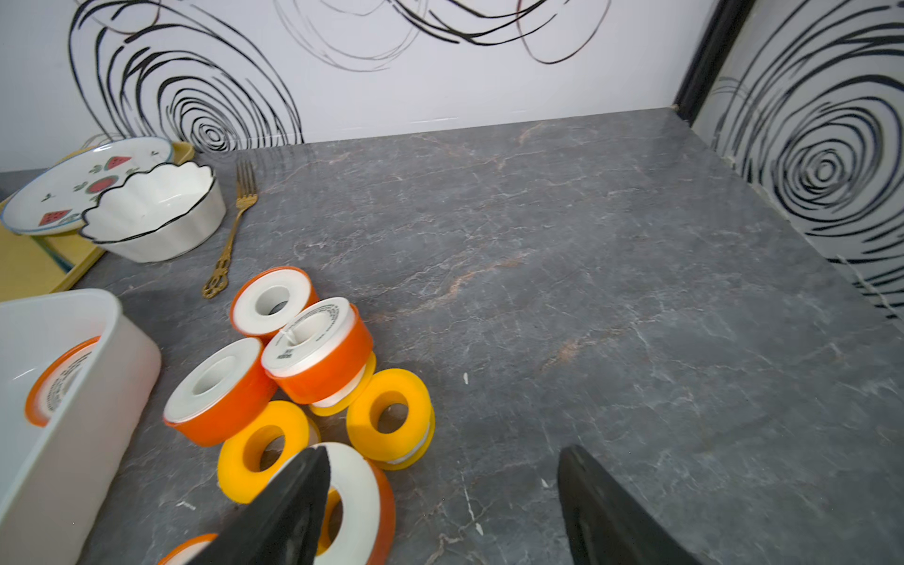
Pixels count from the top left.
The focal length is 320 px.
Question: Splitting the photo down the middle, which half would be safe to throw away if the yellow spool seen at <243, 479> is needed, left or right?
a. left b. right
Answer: b

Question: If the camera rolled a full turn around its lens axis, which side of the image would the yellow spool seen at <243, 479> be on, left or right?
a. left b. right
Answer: a

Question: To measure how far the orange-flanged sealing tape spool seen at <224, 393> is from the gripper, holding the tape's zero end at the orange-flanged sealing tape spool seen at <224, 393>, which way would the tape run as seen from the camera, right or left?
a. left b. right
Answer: b

